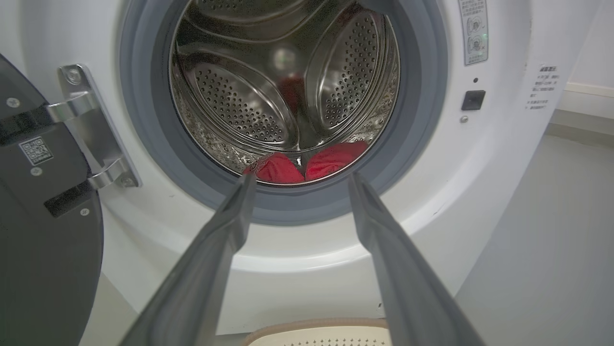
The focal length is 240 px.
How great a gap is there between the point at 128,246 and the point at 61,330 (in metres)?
0.113

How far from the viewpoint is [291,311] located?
44.8 centimetres

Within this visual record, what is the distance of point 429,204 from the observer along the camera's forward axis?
339 millimetres

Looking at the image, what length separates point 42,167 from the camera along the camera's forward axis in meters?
0.199

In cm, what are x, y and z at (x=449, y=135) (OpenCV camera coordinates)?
(17.9, -3.8, 28.9)

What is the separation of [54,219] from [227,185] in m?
0.185

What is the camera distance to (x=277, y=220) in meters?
0.345

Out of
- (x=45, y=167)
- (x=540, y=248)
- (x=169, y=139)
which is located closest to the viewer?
(x=45, y=167)

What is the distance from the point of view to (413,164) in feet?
1.017

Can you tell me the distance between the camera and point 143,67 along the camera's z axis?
227mm

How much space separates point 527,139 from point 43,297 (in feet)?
1.796

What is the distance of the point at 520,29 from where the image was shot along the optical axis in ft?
0.709

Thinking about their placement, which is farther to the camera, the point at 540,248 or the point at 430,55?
the point at 540,248

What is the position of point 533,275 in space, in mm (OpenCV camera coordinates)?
(581, 276, 572)

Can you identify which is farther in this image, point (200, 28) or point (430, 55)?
point (200, 28)

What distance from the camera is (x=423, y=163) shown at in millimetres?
311

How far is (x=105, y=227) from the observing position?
0.302 meters

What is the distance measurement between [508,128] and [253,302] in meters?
0.465

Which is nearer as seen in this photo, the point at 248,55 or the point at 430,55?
the point at 430,55

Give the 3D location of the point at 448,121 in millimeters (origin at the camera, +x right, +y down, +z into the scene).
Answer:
(171, -54, 279)

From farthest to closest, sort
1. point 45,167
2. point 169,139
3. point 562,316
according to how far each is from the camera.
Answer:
point 562,316, point 169,139, point 45,167

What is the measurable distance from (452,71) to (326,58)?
40.0cm

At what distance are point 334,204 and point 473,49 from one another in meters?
0.240
